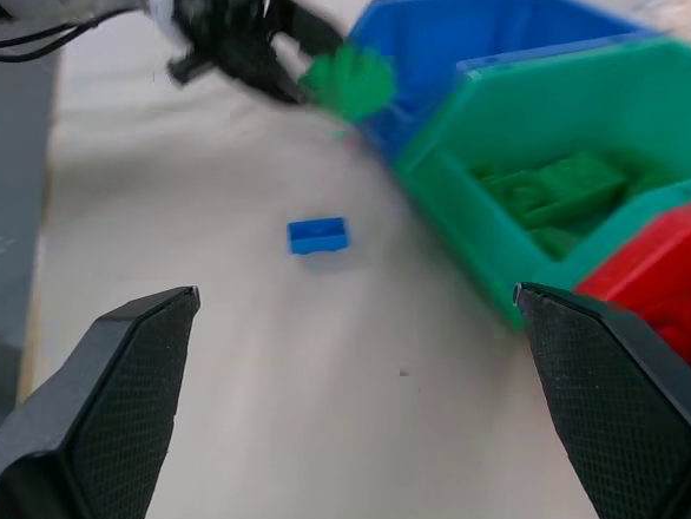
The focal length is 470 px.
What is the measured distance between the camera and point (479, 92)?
0.778 ft

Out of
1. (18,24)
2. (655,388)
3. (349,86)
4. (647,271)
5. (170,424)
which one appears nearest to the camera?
(655,388)

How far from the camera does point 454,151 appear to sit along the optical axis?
256mm

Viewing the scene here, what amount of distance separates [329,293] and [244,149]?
13.9cm

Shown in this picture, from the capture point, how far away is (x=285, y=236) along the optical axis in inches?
10.59

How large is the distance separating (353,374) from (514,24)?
306 millimetres

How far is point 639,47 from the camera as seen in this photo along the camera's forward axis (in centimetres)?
26.6

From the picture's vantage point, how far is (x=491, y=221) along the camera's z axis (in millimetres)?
217

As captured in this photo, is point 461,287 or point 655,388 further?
point 461,287

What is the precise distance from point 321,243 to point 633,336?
18.8 cm

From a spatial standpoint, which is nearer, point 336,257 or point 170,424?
point 170,424

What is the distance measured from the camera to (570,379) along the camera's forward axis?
3.24 inches

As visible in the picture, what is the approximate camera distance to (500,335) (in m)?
0.23

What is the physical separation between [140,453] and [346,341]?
0.16 meters

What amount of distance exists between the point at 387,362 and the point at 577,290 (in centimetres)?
8.8

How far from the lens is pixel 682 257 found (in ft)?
0.55

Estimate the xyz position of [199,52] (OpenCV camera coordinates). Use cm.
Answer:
(-7.9, -11.3, 25.1)

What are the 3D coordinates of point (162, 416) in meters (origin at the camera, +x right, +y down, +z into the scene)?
(-0.031, 0.027, 0.078)

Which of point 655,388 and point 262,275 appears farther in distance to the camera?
point 262,275

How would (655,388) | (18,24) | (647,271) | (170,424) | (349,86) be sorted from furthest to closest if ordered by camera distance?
(18,24)
(349,86)
(647,271)
(170,424)
(655,388)

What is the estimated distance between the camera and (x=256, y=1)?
0.823 feet

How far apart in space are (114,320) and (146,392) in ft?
0.04

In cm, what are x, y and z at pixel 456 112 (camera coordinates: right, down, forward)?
(5.7, -7.6, 24.0)
